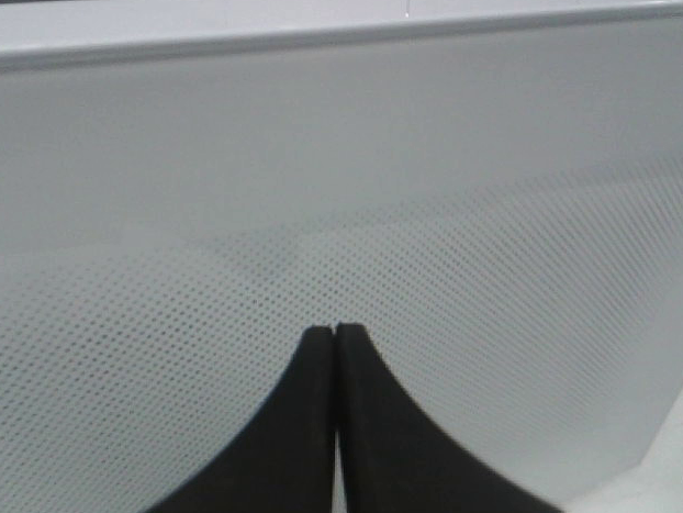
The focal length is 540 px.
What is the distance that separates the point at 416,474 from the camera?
0.067m

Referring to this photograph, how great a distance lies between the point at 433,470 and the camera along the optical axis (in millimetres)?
68

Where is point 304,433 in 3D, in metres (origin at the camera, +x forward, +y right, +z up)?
(0.079, -0.005, -0.025)

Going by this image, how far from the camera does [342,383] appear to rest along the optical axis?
0.312 feet

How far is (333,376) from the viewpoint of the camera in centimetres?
9.8

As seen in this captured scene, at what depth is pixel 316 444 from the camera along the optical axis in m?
0.076

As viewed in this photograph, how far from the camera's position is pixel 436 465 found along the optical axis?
6.9 cm

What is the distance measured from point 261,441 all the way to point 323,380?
0.76 inches

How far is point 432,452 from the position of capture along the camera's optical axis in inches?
2.86

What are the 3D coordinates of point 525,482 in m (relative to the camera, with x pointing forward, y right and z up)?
(0.308, 0.101, -0.124)

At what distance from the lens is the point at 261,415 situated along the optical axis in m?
0.084

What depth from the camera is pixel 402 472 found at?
6.8 centimetres

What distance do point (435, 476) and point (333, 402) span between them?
0.033 meters

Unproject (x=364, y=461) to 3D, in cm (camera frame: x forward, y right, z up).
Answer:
(7.1, 0.3, -2.6)
